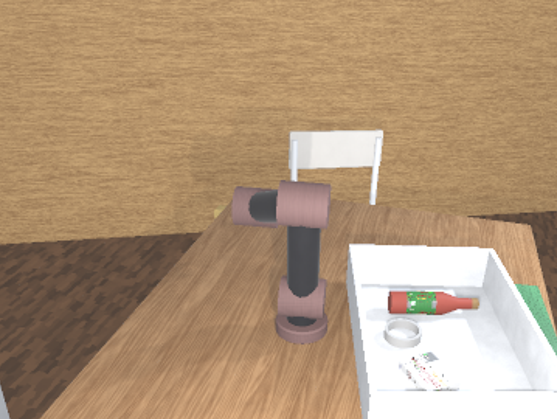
**Question:** How much distance separates the camera from the box at pixel (x=428, y=373), in cm?
**Answer:** ~124 cm

**Question:** How much distance separates the camera from the point at (x=421, y=297), in cm?
**Answer:** ~146 cm

**Question:** How much distance separates the camera from the bottle at pixel (x=427, y=303), in cm?
**Answer:** ~145 cm

**Question:** How much distance separates the camera from the point at (x=284, y=278), in cm?
**Answer:** ~138 cm

**Question:** How much distance separates the camera from the point at (x=301, y=211), in cm?
**Answer:** ~122 cm

**Question:** How much distance separates the camera from the point at (x=501, y=345), in cm?
**Answer:** ~136 cm

